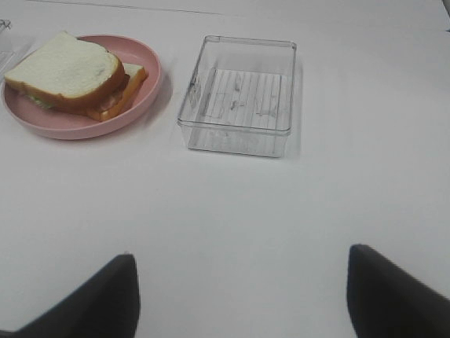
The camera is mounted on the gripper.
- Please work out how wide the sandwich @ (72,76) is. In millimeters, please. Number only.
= 139
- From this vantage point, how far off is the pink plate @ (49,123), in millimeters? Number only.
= 499
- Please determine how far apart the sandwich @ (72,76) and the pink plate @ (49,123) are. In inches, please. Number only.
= 2.6
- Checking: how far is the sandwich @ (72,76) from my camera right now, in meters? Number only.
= 0.490
